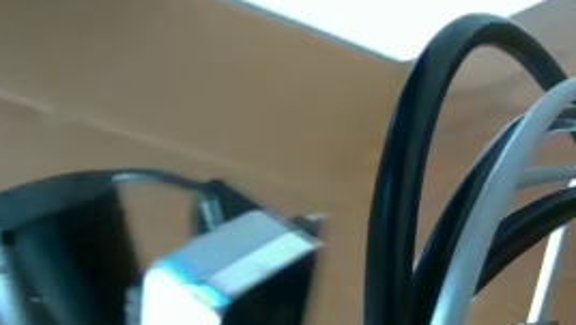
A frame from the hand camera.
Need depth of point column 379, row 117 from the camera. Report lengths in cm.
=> 101.3 cm
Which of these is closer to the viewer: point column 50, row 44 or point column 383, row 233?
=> point column 383, row 233
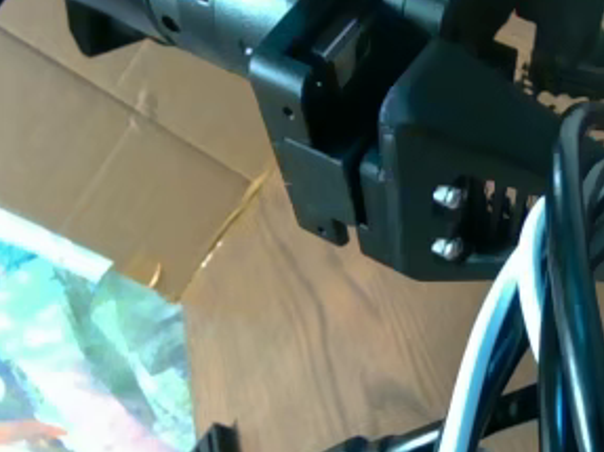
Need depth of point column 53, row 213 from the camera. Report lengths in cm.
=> 95.3 cm
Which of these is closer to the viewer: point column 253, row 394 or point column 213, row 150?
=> point column 253, row 394
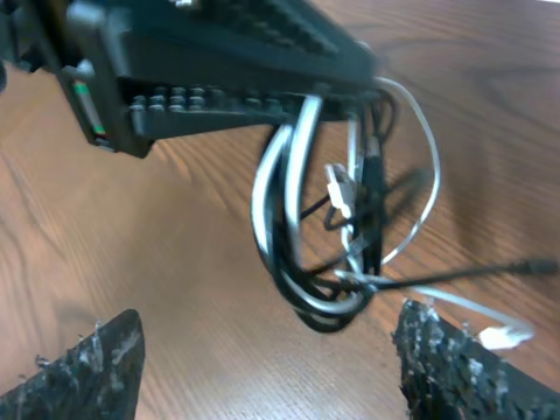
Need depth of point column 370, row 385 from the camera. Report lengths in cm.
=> 27.9 cm
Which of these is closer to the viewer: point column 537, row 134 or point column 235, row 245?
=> point column 537, row 134
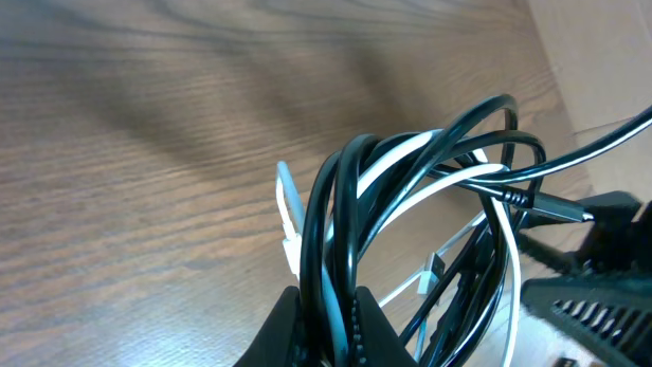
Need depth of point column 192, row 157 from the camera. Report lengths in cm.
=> 30.9 cm
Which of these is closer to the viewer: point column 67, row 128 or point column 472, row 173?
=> point column 472, row 173
